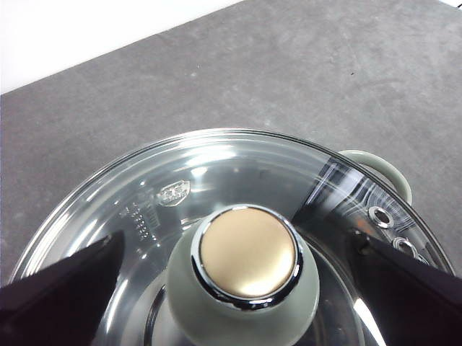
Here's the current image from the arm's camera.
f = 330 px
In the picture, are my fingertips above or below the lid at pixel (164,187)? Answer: Below
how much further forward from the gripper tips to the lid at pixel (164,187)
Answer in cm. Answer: Around 10.0cm
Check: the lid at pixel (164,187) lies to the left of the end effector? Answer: Yes
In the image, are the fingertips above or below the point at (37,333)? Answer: Above
